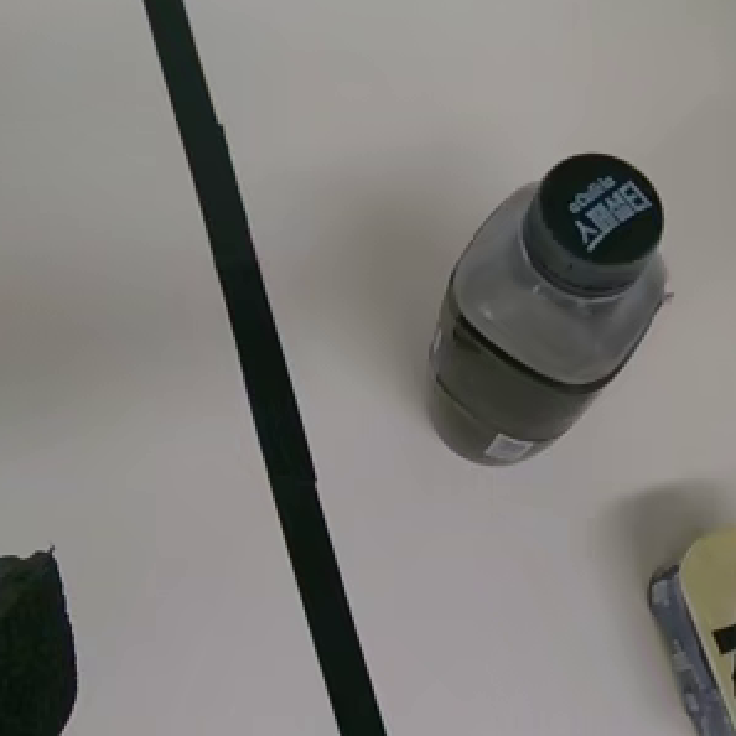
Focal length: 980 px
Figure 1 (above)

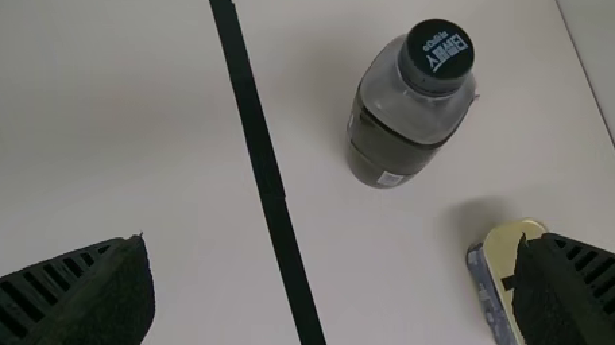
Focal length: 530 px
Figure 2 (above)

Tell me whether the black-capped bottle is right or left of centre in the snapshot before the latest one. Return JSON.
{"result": "right"}
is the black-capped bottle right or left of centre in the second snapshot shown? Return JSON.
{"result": "right"}
